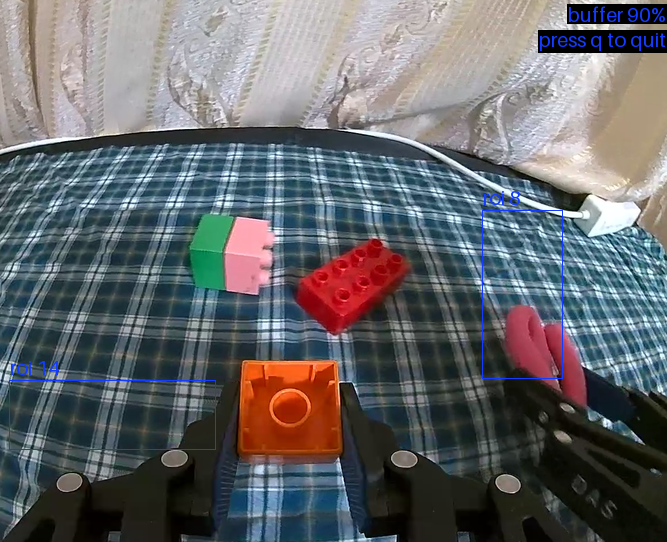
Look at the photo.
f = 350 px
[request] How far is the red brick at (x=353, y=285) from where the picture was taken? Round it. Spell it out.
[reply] nineteen centimetres
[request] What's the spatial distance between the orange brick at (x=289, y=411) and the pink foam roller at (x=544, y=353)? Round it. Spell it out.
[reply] fifteen centimetres
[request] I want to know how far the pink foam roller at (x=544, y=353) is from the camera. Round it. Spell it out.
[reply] seventeen centimetres
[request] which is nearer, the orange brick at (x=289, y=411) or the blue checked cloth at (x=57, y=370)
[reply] the orange brick
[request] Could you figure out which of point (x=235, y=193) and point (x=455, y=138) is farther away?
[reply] point (x=455, y=138)
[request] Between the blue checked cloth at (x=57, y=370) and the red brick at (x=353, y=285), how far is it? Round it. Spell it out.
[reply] seventeen centimetres
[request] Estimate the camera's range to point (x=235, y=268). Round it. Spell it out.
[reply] eighteen centimetres
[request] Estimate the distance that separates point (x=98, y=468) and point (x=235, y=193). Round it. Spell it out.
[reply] twenty-one centimetres
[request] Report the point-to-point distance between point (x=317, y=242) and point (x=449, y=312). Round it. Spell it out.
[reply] ten centimetres
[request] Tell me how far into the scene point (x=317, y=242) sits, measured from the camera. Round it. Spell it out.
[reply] twenty-four centimetres
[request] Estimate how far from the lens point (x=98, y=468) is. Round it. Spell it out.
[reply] eleven centimetres
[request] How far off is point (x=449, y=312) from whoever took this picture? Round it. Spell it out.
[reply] twenty-two centimetres
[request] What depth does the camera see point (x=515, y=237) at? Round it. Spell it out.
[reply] thirty centimetres
